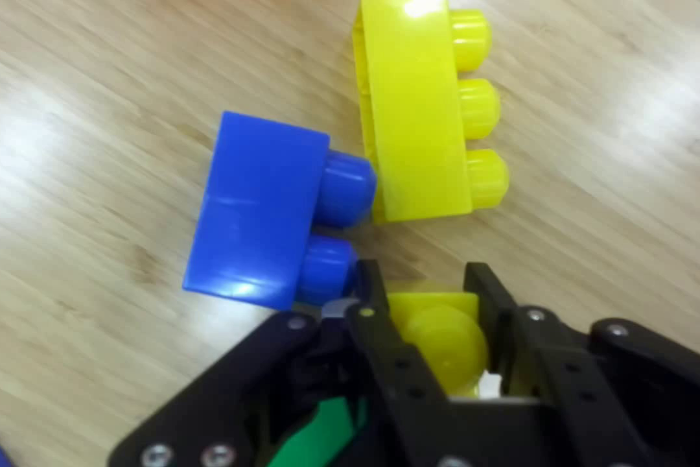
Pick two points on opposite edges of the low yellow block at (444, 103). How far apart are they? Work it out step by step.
Actual size ≈ 6.0 cm
Edges: (360, 113), (498, 98)
Size in the image = √((498 - 360)² + (113 - 98)²) = 139 px
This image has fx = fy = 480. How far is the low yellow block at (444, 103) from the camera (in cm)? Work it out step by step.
Depth = focal length · actual size / size in the image = 480 · 6.0 / 139 = 20.7 cm
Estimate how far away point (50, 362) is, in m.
0.21
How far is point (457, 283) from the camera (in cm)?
22.7
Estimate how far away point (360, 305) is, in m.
0.13
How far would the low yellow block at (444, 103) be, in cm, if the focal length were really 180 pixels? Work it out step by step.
Depth = focal length · actual size / size in the image = 180 · 6.0 / 139 = 7.8 cm
